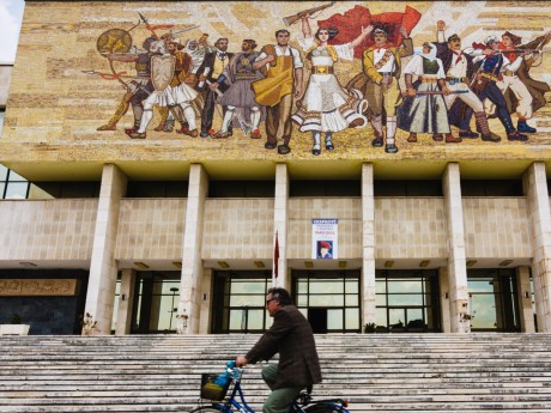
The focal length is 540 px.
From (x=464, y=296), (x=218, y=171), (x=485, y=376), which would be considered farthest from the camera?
(x=218, y=171)

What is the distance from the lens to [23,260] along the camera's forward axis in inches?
1070

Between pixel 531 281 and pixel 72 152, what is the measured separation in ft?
78.2

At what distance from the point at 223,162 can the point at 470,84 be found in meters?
12.6

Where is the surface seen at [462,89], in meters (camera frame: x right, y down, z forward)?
(9.13, -5.73, 25.55)

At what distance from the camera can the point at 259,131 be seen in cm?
2624

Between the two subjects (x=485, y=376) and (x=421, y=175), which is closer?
(x=485, y=376)

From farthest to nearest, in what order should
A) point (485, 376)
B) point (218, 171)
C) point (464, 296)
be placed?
point (218, 171), point (464, 296), point (485, 376)

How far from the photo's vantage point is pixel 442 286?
27.2m

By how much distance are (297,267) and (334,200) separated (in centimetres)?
432

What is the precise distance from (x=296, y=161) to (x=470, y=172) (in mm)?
8956

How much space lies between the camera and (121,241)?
90.0 ft

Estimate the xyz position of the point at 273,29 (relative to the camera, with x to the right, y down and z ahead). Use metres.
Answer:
(-0.05, -8.94, 27.47)

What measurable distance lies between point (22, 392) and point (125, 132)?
1645 cm

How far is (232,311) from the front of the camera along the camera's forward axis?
2913 cm

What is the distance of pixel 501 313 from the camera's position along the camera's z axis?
27.3 m

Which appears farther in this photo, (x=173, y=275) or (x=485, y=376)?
(x=173, y=275)

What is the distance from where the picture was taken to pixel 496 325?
89.0ft

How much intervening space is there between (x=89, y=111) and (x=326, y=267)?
46.2 feet

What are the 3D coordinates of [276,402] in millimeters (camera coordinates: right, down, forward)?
(10, 1898, 5193)

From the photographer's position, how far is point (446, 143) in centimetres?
2506

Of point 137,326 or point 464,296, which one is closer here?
point 464,296

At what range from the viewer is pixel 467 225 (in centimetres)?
2558
